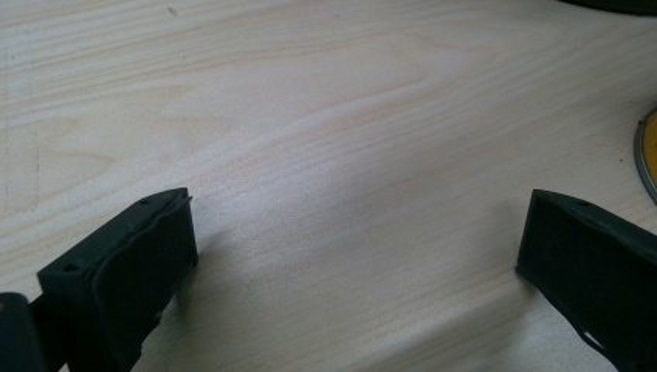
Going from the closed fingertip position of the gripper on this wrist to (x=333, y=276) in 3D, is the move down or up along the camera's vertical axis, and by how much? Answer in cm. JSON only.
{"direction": "down", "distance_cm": 1.8}

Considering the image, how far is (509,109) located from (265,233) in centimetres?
9.7

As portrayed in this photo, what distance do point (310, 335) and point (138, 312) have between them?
0.044m

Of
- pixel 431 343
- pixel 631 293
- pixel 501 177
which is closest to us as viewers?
pixel 631 293

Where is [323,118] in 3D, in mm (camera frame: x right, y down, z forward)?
(-2, -24, 121)

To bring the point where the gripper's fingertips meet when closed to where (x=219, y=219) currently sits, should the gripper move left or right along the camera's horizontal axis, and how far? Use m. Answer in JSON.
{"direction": "left", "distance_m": 0.043}

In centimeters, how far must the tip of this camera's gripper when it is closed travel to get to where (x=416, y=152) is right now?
2.8

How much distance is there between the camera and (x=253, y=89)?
0.127m

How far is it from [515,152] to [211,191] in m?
0.102

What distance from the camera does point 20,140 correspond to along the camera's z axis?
0.384 feet

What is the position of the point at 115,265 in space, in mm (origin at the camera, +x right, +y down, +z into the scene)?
(-37, 14, 59)

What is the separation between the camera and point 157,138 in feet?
0.384

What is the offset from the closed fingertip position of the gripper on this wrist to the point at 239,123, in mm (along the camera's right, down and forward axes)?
(-41, -30, 6)

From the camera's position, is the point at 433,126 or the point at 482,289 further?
the point at 433,126

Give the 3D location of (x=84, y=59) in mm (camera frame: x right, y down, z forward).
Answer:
(-98, -51, 134)

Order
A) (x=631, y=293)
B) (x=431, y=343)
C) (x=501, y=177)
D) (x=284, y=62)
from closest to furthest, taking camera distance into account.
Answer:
(x=631, y=293) → (x=431, y=343) → (x=501, y=177) → (x=284, y=62)

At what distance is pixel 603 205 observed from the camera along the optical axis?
10.6 cm

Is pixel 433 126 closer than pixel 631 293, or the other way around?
pixel 631 293

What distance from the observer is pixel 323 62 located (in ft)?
0.434

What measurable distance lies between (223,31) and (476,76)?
10.4cm

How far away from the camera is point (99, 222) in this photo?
104 mm

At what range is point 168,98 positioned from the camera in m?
0.125

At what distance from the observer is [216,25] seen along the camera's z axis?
14.2 cm

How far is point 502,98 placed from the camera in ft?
0.409

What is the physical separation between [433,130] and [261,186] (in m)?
0.062

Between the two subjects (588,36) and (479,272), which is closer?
(479,272)

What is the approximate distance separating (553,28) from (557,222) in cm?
10.8
